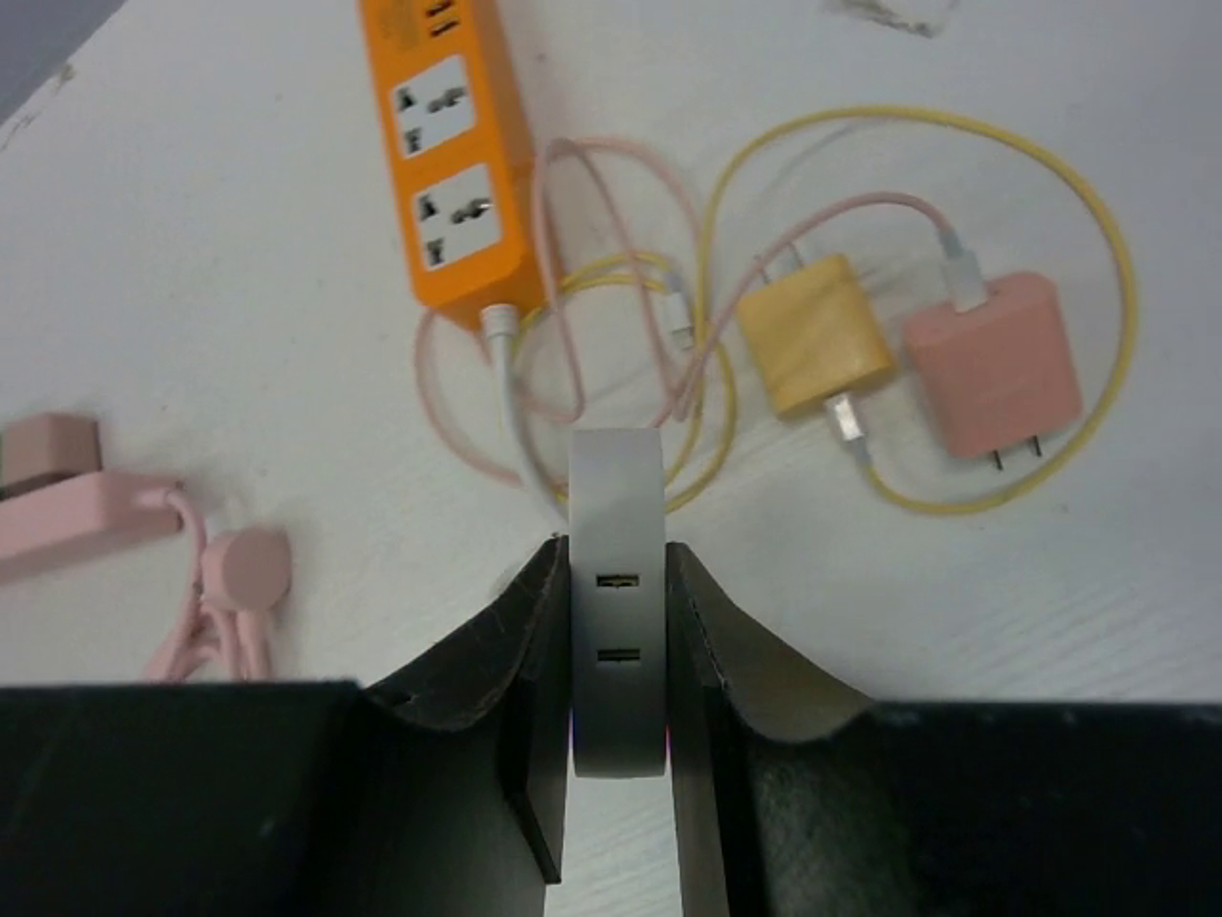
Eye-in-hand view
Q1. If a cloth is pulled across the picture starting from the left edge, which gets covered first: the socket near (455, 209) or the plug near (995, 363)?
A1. The socket

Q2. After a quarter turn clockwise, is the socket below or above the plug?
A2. Above

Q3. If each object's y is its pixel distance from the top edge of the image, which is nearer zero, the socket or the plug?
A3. The socket

